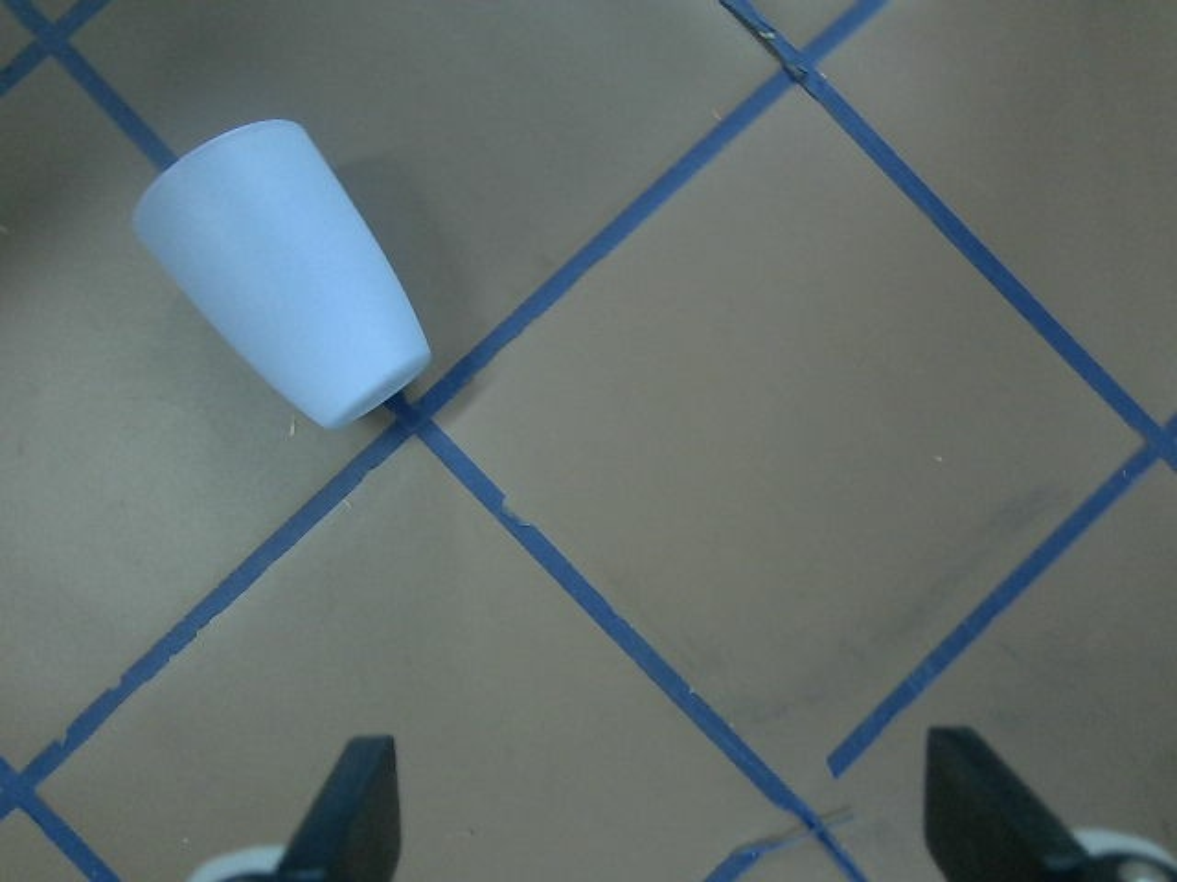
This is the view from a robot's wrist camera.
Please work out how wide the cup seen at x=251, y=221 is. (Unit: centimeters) 7 centimeters
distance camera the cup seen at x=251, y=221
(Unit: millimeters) 316 millimeters
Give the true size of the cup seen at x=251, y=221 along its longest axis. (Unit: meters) 0.11 meters
